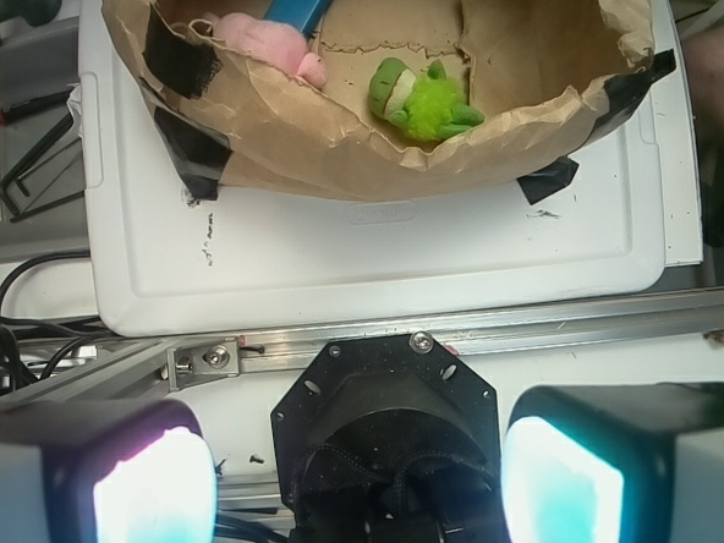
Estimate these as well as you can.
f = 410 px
What's the camera's distance to the smooth white plastic tray at column 366, row 261?
A: 97.7 cm
B: 27.2 cm
C: 51.6 cm
Answer: B: 27.2 cm
How far is the smooth white plastic tray at column 366, row 261 from the surface at column 415, row 243?
A: 3.4 cm
B: 5.0 cm
Answer: A: 3.4 cm
Camera-to-surface at column 40, row 267 range?
A: 85.8 cm
B: 50.4 cm
C: 29.7 cm
D: 17.5 cm
Answer: C: 29.7 cm
What's the depth to the surface at column 176, row 322?
A: 27.7 cm
B: 44.9 cm
Answer: A: 27.7 cm
Along the viewing direction, how far away is the surface at column 497, row 365?
A: 14.8 cm
B: 27.2 cm
Answer: B: 27.2 cm
